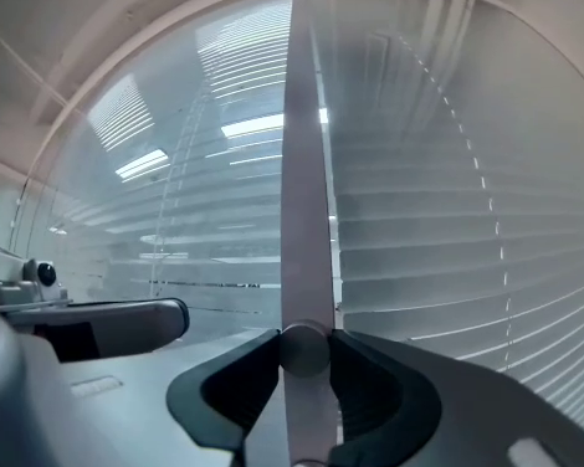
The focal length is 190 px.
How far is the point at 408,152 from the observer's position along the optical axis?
6.18 inches

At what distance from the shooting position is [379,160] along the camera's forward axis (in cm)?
16.1

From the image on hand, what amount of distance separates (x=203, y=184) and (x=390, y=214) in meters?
0.200

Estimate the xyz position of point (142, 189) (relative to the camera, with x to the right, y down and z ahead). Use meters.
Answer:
(-0.222, -0.066, 0.235)

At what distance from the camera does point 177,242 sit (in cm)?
19.4

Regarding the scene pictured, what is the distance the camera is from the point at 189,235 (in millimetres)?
192

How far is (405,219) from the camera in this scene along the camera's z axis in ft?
0.477

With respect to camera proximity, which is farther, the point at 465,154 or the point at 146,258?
the point at 146,258

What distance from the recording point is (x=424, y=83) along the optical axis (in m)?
0.170

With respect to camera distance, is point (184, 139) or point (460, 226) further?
point (184, 139)

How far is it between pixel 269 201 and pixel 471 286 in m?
0.202

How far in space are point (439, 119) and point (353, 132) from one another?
105 mm

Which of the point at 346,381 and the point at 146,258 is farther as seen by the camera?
the point at 146,258

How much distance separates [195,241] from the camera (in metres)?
0.188

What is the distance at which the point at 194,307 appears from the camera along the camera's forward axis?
0.171 m

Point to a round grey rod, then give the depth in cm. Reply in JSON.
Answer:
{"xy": [306, 349], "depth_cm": 9.5}

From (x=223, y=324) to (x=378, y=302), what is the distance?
140 mm

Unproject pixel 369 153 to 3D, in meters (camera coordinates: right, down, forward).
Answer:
(0.074, -0.078, 0.165)
